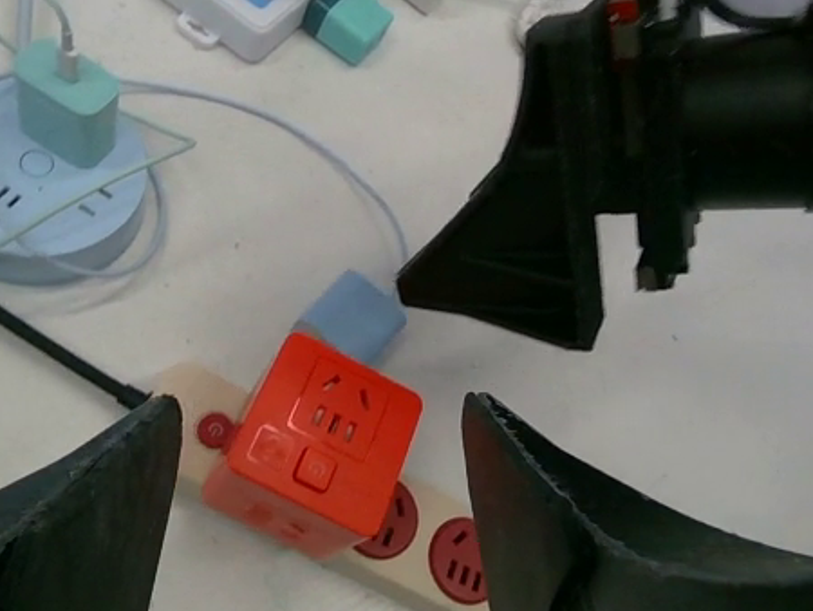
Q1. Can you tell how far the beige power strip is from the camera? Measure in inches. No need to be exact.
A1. 12 inches

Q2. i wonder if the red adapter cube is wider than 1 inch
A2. yes

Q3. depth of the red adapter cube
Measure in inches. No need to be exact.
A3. 9 inches

